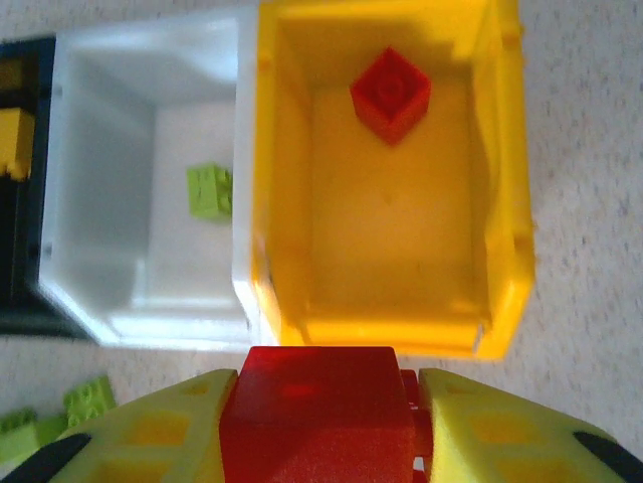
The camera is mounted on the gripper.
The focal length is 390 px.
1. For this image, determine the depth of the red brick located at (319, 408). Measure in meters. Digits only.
0.076
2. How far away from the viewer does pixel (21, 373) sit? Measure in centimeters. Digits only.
29.8
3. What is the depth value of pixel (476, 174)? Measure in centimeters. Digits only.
22.0
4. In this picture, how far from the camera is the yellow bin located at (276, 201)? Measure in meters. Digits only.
0.192
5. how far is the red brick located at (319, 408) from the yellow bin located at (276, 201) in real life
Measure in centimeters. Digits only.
12.9
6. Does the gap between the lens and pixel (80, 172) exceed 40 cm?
No
